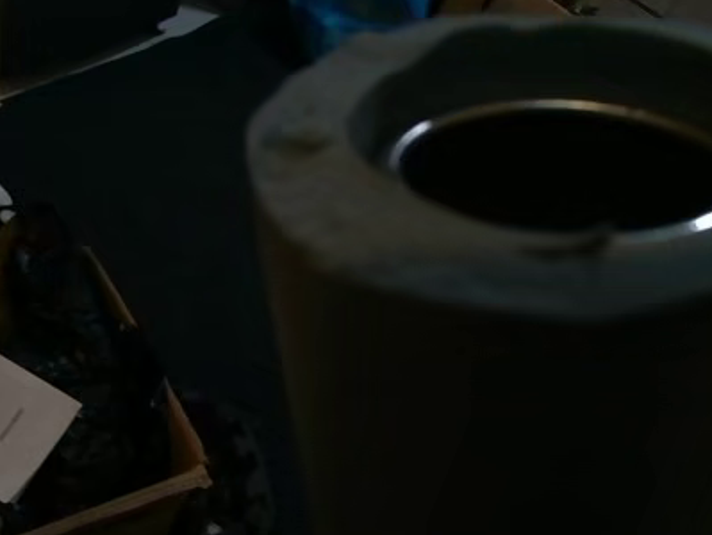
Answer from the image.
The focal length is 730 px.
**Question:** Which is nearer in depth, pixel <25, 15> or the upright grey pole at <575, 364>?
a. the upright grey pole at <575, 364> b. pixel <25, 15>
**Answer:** a

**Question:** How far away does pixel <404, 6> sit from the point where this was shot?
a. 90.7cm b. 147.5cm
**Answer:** b

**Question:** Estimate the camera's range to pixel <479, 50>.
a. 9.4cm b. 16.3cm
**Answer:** a

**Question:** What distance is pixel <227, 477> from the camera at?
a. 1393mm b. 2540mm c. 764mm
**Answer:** c

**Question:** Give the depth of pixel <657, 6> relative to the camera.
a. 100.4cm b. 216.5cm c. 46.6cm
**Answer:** b

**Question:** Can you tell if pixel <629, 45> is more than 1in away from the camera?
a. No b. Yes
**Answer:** b

